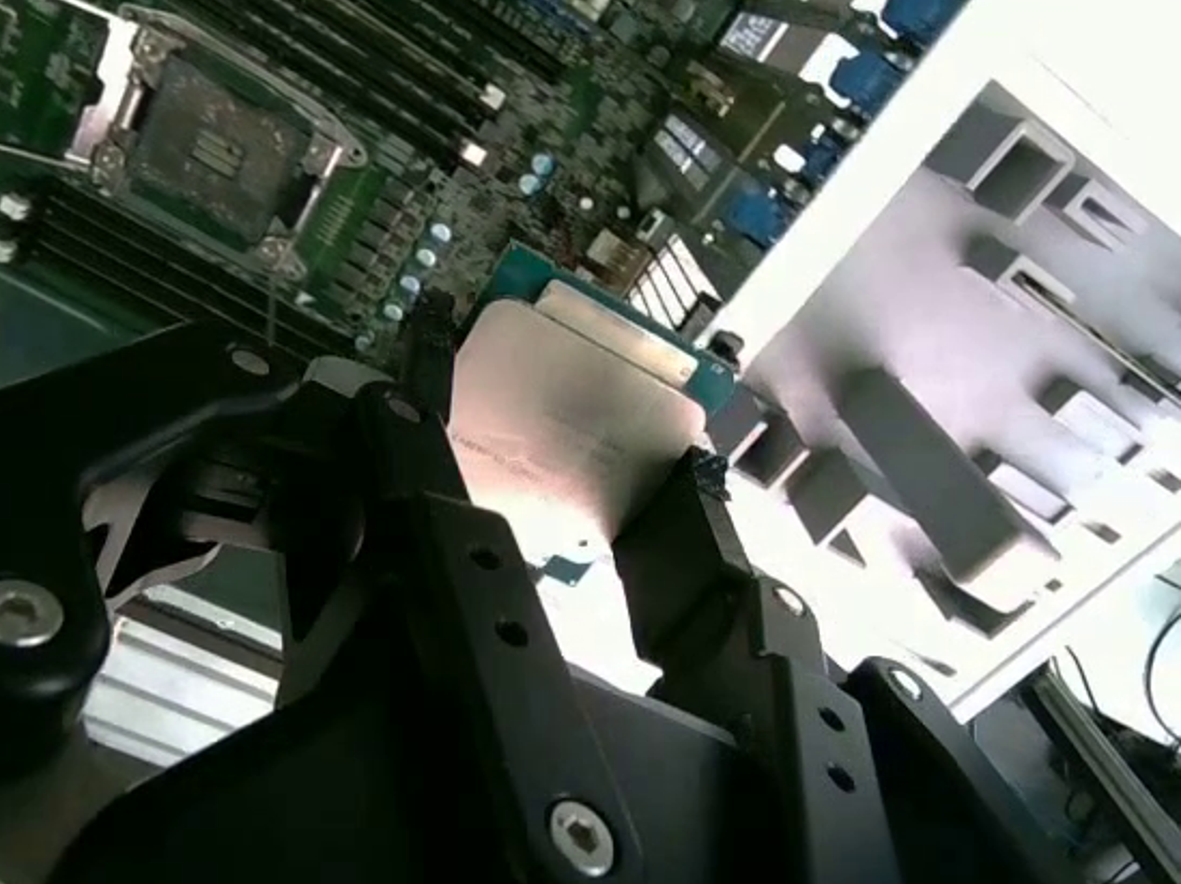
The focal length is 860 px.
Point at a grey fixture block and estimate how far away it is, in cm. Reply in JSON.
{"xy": [992, 553], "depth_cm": 29.4}
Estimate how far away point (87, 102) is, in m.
0.32
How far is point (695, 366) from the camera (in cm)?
14.0
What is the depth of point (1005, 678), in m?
0.53
